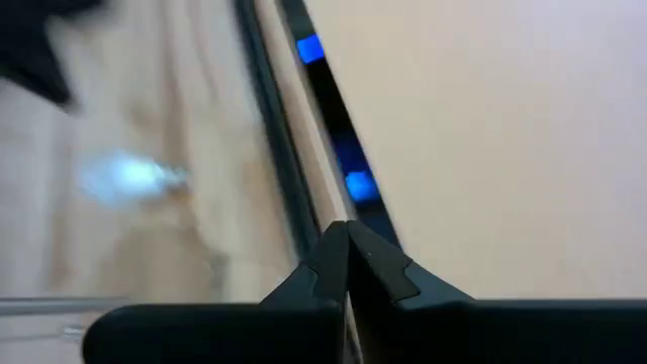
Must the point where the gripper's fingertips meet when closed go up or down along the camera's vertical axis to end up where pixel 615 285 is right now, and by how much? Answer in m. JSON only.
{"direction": "down", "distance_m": 0.043}

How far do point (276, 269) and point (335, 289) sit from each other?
0.217 meters

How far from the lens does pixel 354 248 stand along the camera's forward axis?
8.5cm

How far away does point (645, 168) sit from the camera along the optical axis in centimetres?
19.8

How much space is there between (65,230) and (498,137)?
448mm

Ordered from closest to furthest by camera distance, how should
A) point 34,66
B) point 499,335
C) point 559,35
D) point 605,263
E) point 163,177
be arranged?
point 499,335 → point 605,263 → point 559,35 → point 34,66 → point 163,177

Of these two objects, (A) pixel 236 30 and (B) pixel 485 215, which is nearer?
(B) pixel 485 215

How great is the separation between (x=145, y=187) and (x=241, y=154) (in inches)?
4.65

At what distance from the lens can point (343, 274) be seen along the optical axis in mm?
69

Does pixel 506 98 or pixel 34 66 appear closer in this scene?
pixel 506 98

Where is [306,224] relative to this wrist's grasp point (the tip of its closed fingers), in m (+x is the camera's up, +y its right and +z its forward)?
(-0.018, -0.022, 0.151)

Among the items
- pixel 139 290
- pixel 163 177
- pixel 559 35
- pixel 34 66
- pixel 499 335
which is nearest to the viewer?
pixel 499 335

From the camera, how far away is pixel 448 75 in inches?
10.15

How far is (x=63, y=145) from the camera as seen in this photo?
0.422 meters

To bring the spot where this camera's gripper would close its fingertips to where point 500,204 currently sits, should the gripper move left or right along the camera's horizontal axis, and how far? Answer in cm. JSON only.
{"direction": "right", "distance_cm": 11.0}

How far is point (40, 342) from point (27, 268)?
3.58 inches

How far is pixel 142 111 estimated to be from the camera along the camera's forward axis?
38.6 centimetres

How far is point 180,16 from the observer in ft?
1.362

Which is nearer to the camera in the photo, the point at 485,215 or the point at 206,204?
the point at 485,215

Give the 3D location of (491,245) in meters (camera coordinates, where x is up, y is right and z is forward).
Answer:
(-0.044, 0.112, 0.215)

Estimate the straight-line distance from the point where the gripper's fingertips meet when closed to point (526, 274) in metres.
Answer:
0.156

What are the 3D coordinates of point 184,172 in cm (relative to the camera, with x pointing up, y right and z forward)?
(0.7, -13.9, 33.5)

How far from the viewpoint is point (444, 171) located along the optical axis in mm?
239

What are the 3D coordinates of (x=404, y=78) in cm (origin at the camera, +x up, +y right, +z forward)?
(8.3, 6.9, 27.0)

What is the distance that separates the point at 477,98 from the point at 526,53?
48 mm

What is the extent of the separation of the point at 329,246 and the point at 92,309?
34.7 cm

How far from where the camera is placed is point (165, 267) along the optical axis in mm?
307
